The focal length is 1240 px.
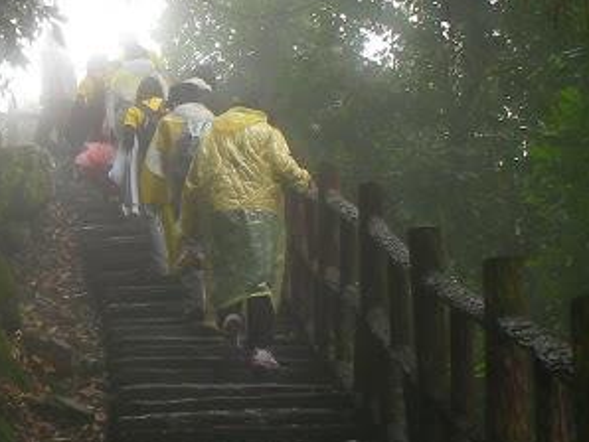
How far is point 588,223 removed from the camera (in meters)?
7.57

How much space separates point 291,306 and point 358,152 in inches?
127

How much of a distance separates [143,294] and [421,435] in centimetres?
478

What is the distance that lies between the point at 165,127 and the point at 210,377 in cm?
215

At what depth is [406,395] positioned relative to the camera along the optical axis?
267 inches

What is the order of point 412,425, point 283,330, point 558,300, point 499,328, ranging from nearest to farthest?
point 499,328, point 412,425, point 558,300, point 283,330

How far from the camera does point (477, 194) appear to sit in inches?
441

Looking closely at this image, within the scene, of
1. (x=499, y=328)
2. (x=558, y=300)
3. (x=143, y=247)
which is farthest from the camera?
(x=143, y=247)

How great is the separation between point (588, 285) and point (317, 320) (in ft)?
7.10

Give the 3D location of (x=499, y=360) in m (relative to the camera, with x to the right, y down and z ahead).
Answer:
(0.83, 0.57, 5.18)

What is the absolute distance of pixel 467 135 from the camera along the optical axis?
38.7ft

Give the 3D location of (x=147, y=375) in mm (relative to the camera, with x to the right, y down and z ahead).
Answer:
(-1010, 1065, 8444)

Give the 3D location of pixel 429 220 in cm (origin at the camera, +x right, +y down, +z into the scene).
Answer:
(125, -1, 1168)

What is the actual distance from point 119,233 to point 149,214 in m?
1.43

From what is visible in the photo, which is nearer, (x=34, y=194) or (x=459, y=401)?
(x=459, y=401)

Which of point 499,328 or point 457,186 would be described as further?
point 457,186

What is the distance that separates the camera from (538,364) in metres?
4.68

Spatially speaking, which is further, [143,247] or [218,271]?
[143,247]

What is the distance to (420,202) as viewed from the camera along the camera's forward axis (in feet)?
38.4

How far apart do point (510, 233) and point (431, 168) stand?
1081 millimetres

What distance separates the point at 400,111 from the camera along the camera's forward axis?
12.8m

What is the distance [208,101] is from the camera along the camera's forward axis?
32.7 feet

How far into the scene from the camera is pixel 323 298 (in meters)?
9.07
